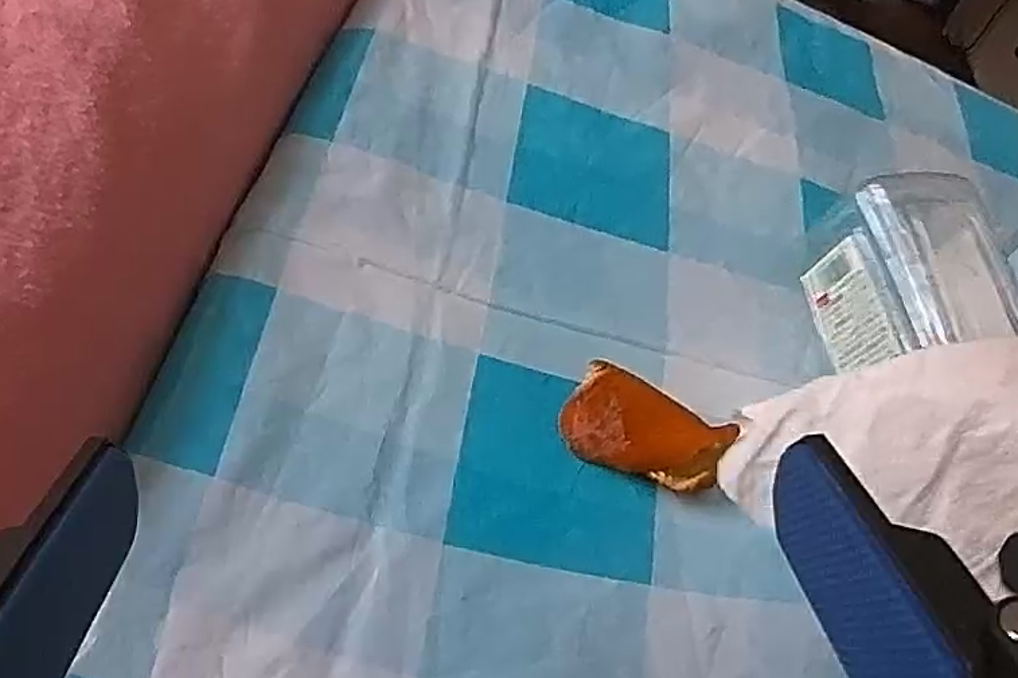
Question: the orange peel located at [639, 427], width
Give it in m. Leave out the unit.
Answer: 0.024

